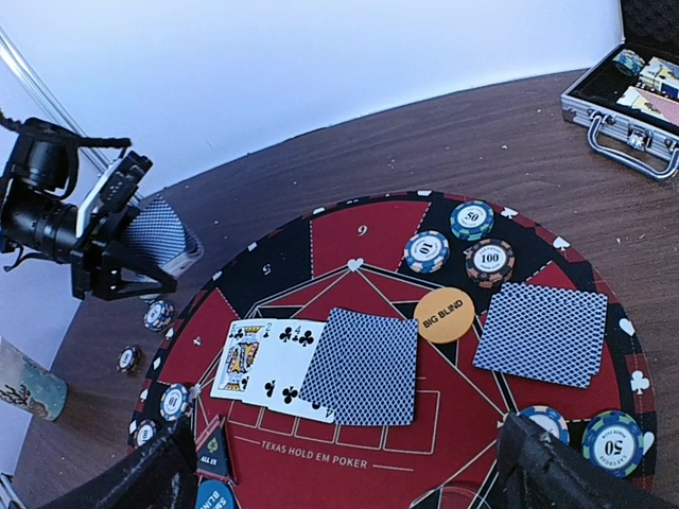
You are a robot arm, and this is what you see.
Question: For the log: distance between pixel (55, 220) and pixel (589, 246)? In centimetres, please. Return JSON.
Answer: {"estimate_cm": 47.5}

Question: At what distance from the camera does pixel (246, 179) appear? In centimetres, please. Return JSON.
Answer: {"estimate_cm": 56.9}

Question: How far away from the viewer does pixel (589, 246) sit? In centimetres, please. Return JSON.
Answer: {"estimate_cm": 25.0}

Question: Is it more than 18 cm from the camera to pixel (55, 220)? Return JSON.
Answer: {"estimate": true}

